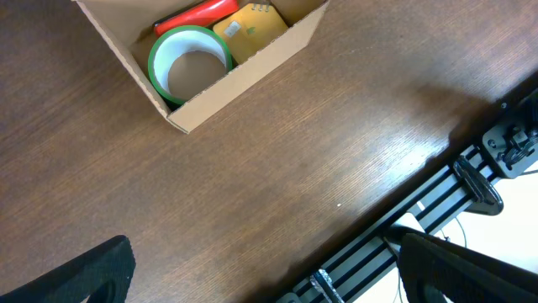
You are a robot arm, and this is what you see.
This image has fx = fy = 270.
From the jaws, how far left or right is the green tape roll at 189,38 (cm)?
Left 9.2 cm.
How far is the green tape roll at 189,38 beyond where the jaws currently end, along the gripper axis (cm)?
Around 26.6 cm.
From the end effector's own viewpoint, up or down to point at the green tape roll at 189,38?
Up.
